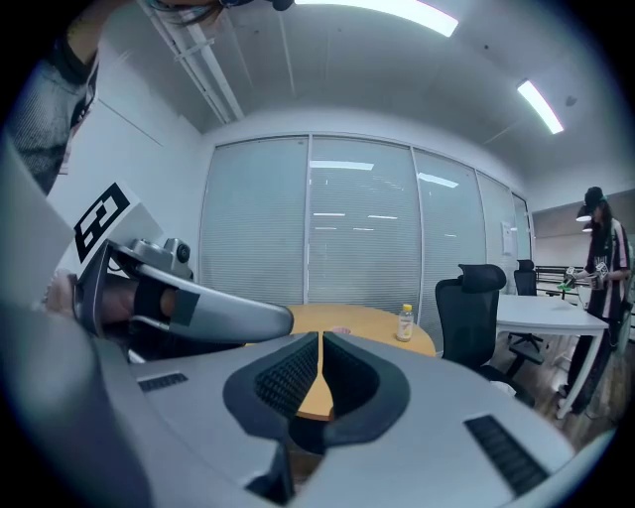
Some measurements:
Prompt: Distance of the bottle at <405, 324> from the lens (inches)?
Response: 22.8 inches

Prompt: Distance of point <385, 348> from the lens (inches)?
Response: 3.1 inches

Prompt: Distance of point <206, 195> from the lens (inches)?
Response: 48.8 inches

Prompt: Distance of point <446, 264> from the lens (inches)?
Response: 49.0 inches

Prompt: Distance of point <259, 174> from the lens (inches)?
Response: 49.1 inches

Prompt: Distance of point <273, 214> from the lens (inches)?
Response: 49.3 inches

